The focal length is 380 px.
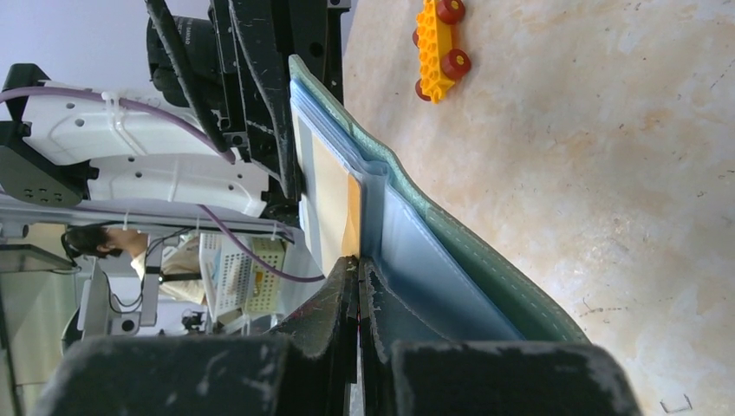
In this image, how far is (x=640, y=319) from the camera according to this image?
0.697 ft

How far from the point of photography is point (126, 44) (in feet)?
2.07

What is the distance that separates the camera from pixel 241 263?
3.165 ft

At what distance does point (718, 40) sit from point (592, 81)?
0.219 ft

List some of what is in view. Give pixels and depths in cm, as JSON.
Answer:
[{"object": "inner pocket leaf", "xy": [407, 260], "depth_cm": 11.8}, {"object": "green cover", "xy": [494, 269], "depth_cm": 9.6}, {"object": "yellow toy", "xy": [438, 44], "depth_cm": 37.4}]

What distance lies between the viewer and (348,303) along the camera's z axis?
0.310 feet

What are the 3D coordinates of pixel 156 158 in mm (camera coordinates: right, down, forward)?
(-246, -61, 433)

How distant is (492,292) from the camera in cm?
9.5

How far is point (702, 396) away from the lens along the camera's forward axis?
18.5cm

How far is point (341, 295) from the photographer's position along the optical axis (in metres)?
0.10

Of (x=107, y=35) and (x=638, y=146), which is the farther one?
(x=107, y=35)

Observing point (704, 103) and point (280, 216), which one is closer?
point (704, 103)

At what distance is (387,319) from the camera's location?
0.08m

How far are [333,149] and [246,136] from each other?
13.3 centimetres

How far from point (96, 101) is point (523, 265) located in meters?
0.40

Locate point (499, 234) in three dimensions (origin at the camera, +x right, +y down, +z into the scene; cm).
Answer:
(11.2, 2.0, 31.7)

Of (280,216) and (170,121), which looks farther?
(280,216)

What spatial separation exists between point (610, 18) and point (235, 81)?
245mm
